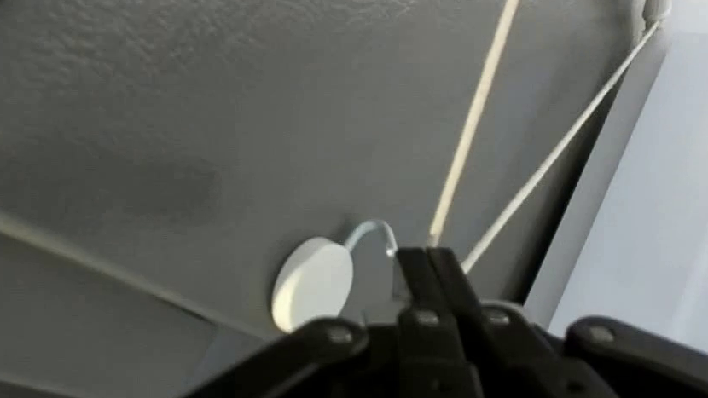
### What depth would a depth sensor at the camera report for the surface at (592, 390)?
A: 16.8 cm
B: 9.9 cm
B

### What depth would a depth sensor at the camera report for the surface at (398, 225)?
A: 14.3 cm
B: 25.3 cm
B

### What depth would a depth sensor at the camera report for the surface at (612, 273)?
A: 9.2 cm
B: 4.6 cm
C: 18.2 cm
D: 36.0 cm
D

